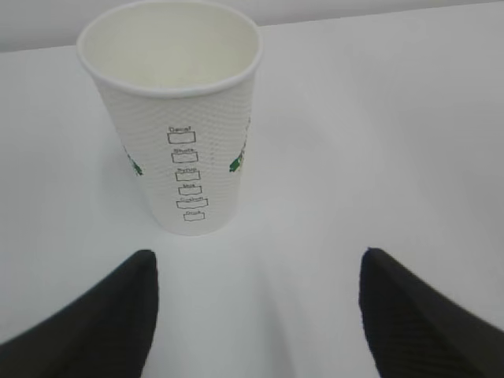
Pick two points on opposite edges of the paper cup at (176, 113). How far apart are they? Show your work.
True size ≈ 7.2 cm
Edge pixels: (121, 140), (254, 76)
Size in pixels = √((254 - 121)² + (140 - 76)²) = 148 px
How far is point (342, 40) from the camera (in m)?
0.436
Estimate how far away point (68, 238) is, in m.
0.243
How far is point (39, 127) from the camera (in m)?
0.318
